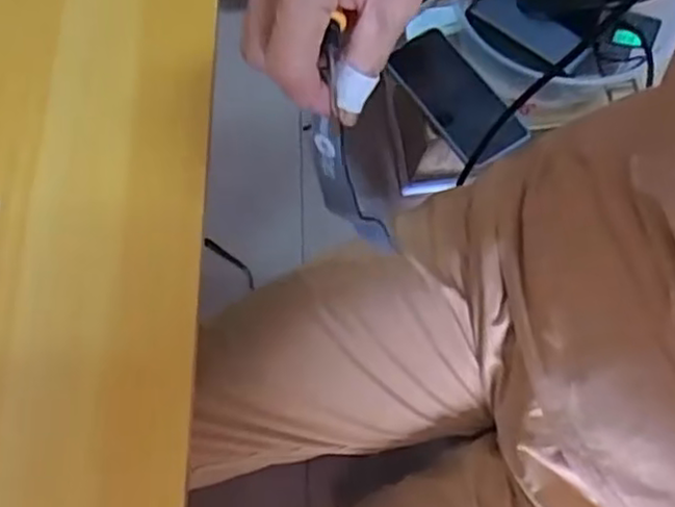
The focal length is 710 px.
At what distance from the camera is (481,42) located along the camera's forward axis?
29.96 inches

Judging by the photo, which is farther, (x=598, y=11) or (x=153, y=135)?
(x=598, y=11)

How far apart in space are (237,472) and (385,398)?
0.122m

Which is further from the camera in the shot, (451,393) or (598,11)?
(598,11)

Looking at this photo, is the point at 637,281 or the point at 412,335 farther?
the point at 412,335

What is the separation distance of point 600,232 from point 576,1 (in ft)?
1.426

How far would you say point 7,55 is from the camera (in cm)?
44.3

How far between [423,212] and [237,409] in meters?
0.191

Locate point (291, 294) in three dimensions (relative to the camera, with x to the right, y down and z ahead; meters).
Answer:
(-0.032, 0.026, 0.490)

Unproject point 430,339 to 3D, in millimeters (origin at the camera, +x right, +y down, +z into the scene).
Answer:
(59, 55, 488)

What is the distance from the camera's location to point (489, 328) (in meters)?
0.460

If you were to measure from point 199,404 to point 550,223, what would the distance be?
25.3 cm

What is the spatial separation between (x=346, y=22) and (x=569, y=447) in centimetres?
26.9

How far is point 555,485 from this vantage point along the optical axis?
443 mm

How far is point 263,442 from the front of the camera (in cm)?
50.7

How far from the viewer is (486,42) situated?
75.9 cm

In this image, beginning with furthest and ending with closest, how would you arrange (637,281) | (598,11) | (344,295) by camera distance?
(598,11) → (344,295) → (637,281)

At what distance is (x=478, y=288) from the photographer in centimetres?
46.6

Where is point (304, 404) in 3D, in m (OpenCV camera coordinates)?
(-0.024, 0.101, 0.498)

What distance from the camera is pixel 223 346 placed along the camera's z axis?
1.582ft

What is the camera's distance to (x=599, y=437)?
404 mm

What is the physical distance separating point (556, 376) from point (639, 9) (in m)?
0.485

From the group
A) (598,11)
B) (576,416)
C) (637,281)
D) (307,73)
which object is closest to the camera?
(307,73)
